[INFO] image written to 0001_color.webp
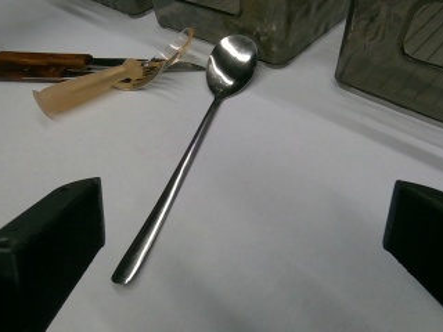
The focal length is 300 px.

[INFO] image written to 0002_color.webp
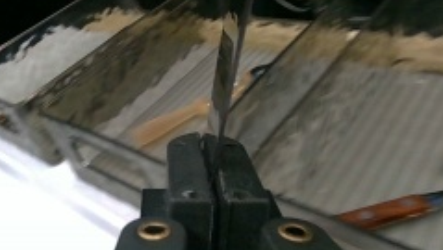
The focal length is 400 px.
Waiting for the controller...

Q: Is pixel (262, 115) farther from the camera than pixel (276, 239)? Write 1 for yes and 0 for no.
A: 1
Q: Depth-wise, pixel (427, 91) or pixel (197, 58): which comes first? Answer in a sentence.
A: That would be pixel (427, 91).
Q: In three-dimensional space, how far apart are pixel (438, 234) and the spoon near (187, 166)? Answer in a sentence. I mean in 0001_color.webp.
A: The distance is about 12.6 centimeters.
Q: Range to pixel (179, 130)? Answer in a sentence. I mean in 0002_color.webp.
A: Pixel (179, 130) sits about 37.7 centimeters away.
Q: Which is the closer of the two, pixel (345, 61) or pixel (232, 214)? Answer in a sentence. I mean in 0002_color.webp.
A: Pixel (232, 214) is closest.
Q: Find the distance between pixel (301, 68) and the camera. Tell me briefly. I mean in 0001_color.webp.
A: About 22.0 centimeters from the camera.
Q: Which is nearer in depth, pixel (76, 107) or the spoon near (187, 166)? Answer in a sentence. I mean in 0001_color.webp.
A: Pretty sure it's the spoon near (187, 166).
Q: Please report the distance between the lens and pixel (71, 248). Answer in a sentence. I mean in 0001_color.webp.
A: It's about 7.5 centimeters away.
